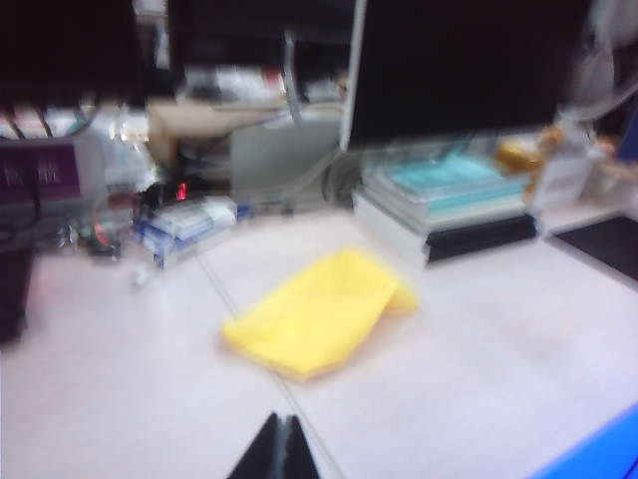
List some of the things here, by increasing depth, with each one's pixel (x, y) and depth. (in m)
- black computer monitor: [55, 52], 0.446 m
- yellow cloth: [314, 321], 0.518 m
- black plastic object: [15, 265], 0.579 m
- black computer monitor: [419, 68], 0.662 m
- black plastic object: [159, 195], 0.742 m
- black plastic object: [443, 244], 0.742 m
- stack of books: [455, 205], 0.769 m
- blue plastic object: [461, 180], 0.812 m
- black computer monitor: [201, 32], 0.819 m
- black mouse pad: [613, 241], 0.889 m
- white box: [564, 178], 1.004 m

